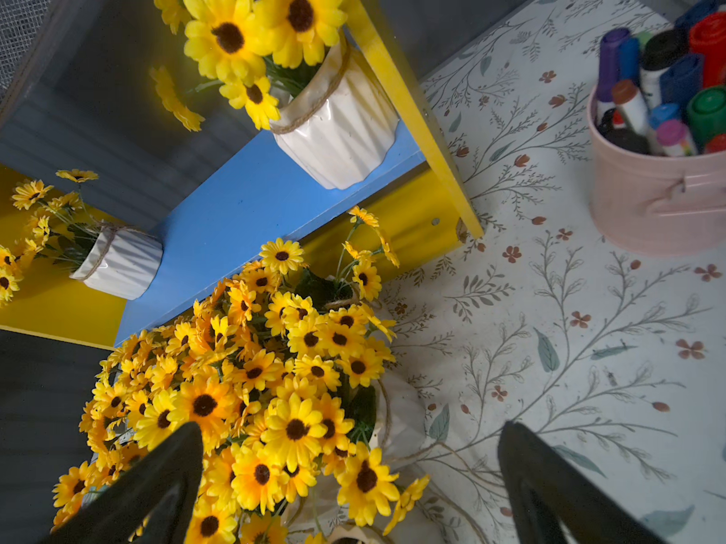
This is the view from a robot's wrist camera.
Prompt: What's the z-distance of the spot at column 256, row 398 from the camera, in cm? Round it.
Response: 24

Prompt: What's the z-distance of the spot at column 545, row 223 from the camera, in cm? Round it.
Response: 30

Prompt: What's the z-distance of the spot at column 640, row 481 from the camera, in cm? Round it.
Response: 21

